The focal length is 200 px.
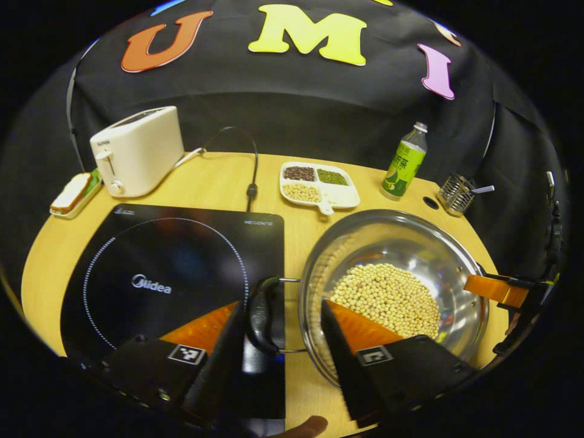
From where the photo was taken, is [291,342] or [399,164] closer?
[291,342]

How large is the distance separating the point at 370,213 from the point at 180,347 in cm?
22.7

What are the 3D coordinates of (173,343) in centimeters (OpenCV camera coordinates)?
(-5.7, 6.8, 6.2)

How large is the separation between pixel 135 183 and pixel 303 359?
384 millimetres

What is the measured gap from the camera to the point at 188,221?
0.221 m

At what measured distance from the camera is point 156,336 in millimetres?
106

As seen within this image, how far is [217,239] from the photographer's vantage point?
20.9 cm

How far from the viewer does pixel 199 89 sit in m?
0.381

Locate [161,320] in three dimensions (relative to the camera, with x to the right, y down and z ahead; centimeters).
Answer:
(-11.4, 10.1, 11.9)

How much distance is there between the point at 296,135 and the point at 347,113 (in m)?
0.174

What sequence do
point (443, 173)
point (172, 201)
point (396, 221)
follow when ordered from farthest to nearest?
point (443, 173)
point (172, 201)
point (396, 221)

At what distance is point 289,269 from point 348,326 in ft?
0.442

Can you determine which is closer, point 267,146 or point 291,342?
point 291,342

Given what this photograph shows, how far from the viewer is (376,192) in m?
0.408

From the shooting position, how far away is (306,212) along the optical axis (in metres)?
0.317

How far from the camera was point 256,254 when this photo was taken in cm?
20.5

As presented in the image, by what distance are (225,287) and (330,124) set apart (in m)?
0.556

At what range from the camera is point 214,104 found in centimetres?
42.7

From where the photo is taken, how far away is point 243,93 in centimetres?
41.8

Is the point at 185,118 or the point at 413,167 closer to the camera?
the point at 413,167

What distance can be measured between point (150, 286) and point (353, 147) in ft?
2.075

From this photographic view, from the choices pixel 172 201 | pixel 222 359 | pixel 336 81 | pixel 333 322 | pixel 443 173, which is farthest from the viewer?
pixel 443 173

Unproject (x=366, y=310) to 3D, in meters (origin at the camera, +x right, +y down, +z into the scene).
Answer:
(0.082, 0.113, 0.180)
